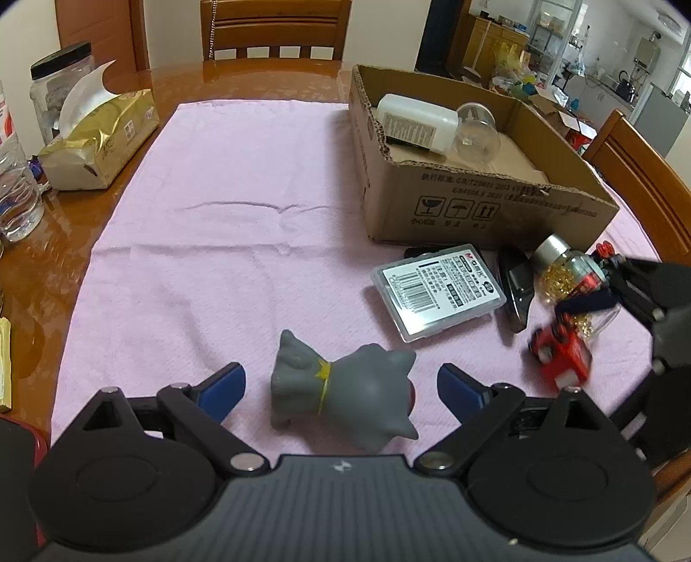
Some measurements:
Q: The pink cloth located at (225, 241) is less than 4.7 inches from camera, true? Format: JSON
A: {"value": false}
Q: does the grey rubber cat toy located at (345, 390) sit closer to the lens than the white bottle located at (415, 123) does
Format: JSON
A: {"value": true}
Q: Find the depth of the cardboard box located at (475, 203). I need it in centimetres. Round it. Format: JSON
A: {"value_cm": 22}
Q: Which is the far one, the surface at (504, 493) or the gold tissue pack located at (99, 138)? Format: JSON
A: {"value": "gold tissue pack located at (99, 138)"}
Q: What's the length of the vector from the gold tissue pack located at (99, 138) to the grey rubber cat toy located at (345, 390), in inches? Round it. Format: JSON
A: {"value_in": 13}
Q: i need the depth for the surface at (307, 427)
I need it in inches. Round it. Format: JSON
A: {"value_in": 7}
